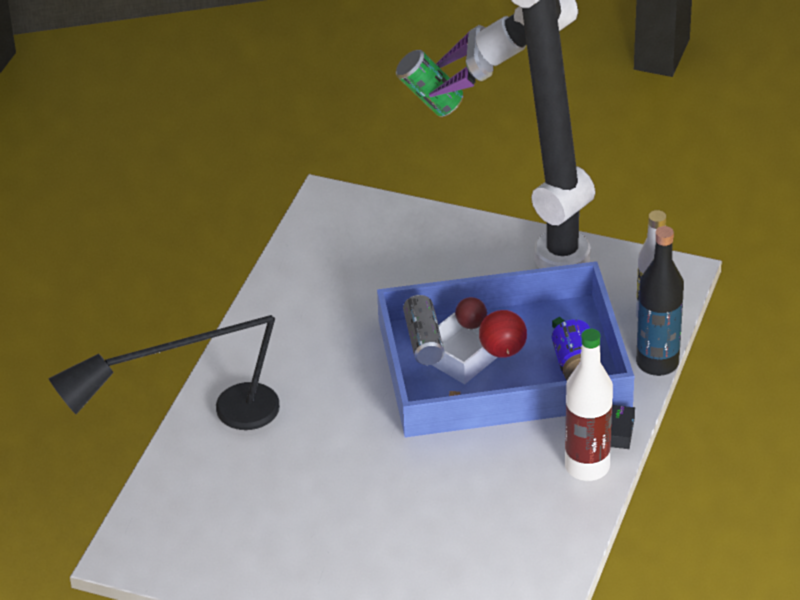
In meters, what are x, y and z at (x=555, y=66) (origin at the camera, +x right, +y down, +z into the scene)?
(0.268, -0.403, 4.444)

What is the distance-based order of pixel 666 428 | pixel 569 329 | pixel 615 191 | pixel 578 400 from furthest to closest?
pixel 615 191
pixel 666 428
pixel 569 329
pixel 578 400

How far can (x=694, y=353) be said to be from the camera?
589.3 centimetres

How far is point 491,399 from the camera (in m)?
4.386

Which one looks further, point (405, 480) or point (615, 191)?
point (615, 191)

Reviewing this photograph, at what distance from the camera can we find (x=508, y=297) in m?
4.633

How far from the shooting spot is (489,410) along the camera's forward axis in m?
4.403

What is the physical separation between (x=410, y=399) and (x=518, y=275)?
0.315 metres

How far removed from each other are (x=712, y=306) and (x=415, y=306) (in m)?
1.658

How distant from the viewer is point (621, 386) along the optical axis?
441.4 centimetres

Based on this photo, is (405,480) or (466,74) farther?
(466,74)

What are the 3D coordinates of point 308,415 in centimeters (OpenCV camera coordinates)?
(-15.9, 20.0, 446.1)

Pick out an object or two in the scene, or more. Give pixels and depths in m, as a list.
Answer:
- ball (470,312): 4.506 m

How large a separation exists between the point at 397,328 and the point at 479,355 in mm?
190

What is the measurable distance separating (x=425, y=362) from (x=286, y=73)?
2385 mm

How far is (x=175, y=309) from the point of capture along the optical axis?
6054 millimetres

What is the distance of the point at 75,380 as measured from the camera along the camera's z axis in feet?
13.775

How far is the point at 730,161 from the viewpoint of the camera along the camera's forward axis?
639.4 centimetres
